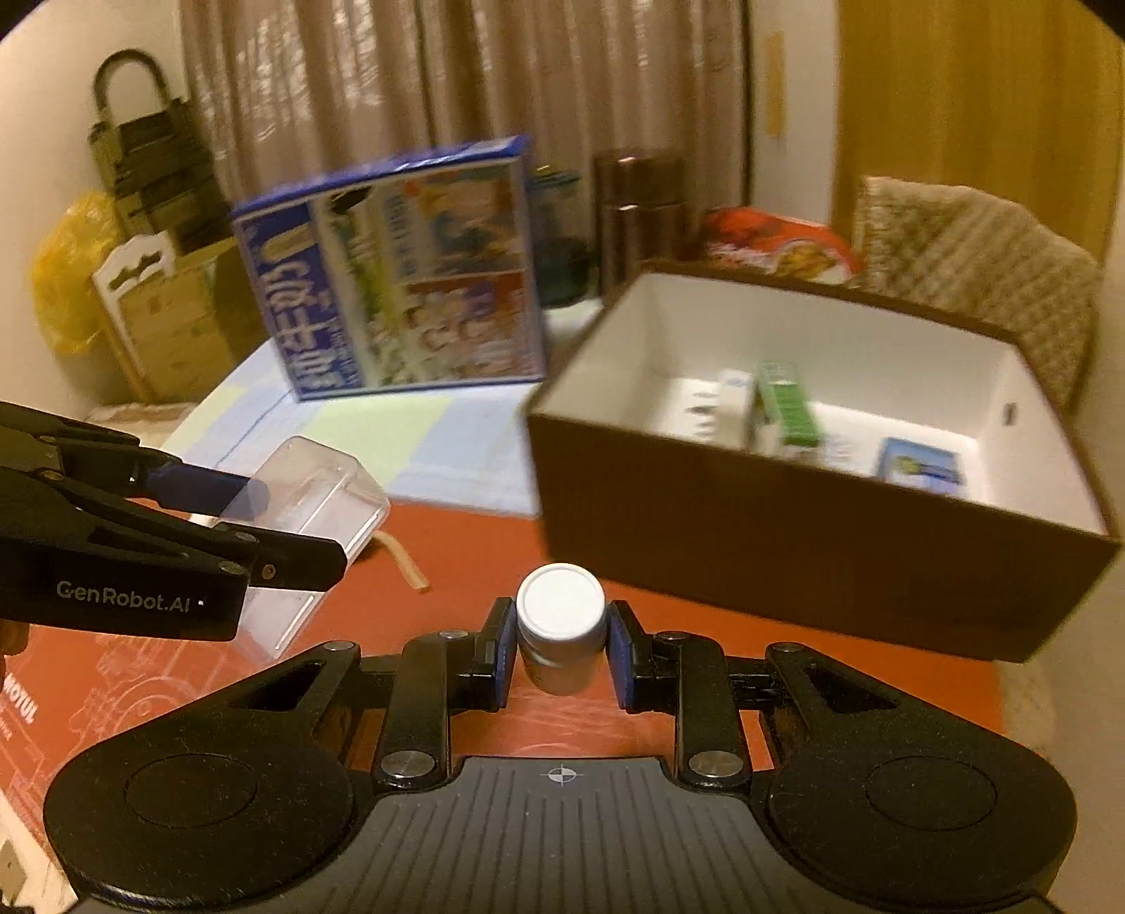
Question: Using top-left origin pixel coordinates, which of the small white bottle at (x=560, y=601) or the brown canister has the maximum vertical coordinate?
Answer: the small white bottle

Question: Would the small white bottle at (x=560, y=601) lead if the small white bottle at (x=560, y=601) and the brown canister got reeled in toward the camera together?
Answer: yes

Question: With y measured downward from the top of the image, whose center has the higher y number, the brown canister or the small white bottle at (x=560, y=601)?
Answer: the small white bottle

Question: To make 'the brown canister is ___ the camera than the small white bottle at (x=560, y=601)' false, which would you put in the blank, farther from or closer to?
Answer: closer to

